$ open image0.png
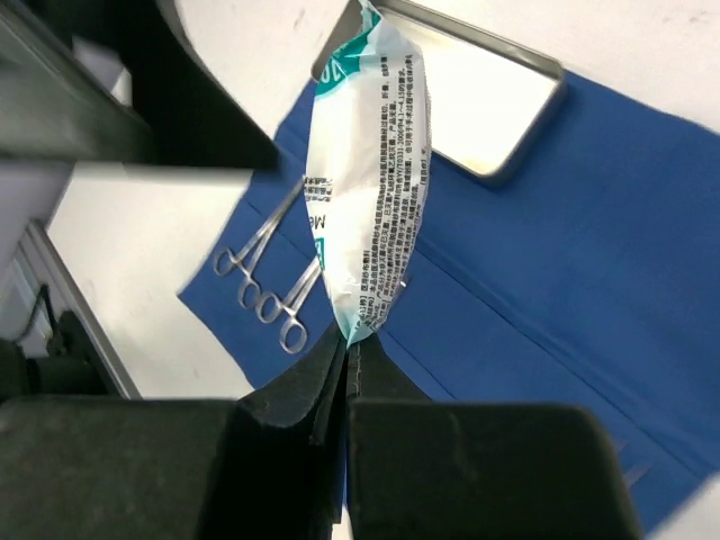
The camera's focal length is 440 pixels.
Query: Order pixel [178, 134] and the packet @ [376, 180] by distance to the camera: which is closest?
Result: the packet @ [376, 180]
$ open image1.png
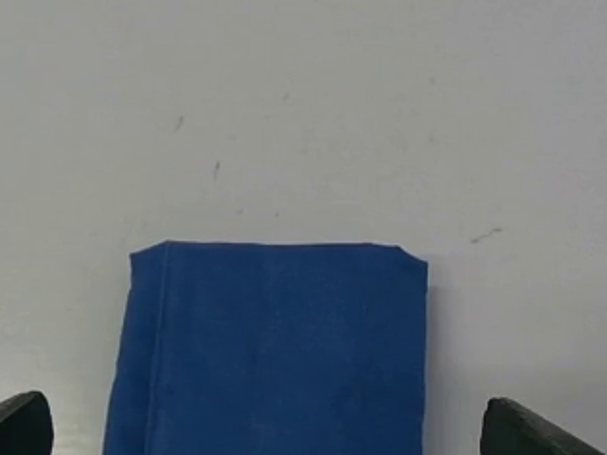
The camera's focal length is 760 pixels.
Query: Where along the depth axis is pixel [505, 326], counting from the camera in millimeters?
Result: 384 millimetres
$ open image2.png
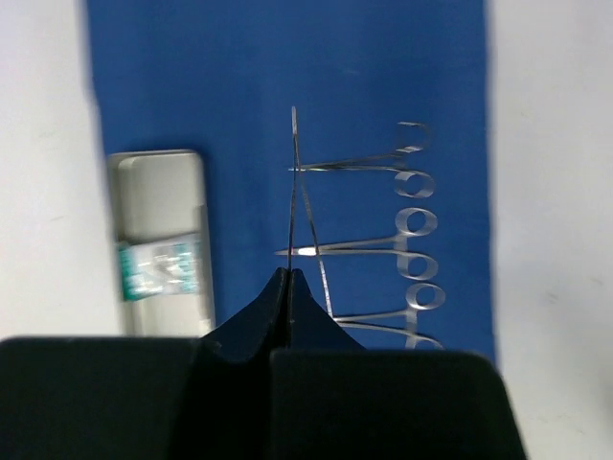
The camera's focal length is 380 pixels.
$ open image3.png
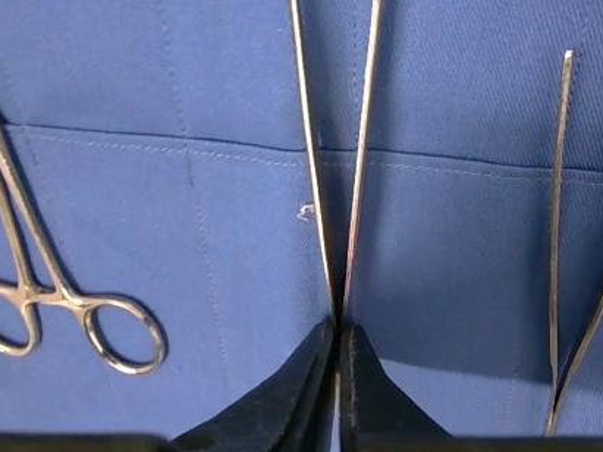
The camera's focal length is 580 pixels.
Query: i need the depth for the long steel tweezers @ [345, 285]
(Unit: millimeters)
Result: 138 millimetres
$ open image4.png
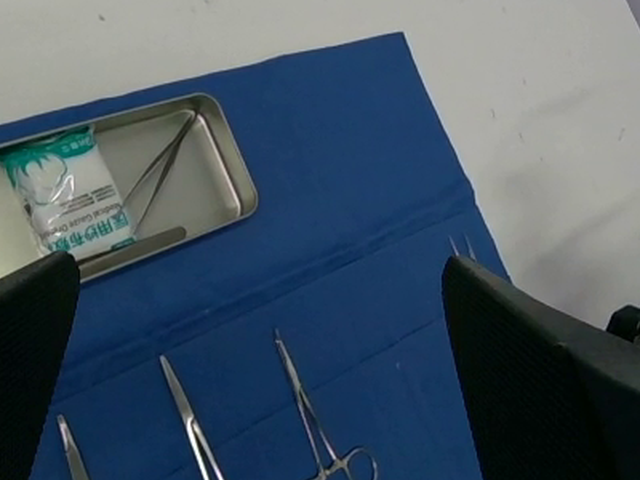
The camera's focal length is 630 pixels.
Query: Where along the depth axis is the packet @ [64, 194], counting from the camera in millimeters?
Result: 350 millimetres
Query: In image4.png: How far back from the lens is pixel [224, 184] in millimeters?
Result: 430 millimetres
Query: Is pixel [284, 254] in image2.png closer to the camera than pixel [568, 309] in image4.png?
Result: yes
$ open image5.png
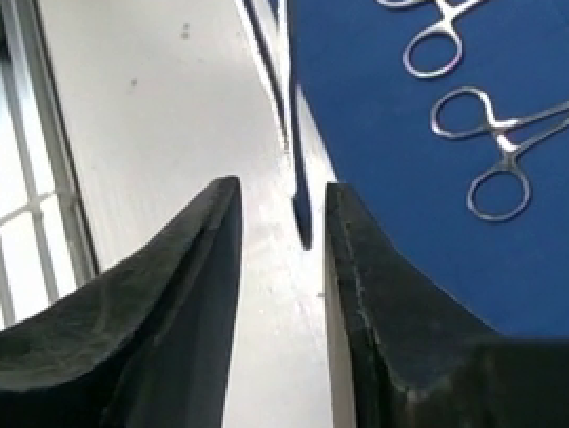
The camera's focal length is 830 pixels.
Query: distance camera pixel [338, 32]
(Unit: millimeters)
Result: 415 millimetres
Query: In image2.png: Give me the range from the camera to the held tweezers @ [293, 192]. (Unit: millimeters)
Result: 344 millimetres
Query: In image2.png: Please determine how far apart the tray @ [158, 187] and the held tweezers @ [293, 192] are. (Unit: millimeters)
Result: 131 millimetres
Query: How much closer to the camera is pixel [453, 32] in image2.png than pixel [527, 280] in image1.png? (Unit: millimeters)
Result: 82 millimetres
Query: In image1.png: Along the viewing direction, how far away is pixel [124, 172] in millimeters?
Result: 410 millimetres
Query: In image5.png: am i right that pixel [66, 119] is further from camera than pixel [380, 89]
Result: yes
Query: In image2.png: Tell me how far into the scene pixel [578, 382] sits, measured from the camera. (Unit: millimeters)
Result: 343 millimetres
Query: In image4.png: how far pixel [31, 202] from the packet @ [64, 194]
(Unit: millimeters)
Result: 19 millimetres
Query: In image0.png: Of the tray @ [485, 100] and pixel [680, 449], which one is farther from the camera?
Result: the tray @ [485, 100]
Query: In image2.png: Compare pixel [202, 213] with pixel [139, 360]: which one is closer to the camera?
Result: pixel [139, 360]
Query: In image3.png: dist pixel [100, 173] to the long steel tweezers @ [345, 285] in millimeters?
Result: 64 millimetres
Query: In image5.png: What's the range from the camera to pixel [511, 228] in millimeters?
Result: 370 millimetres
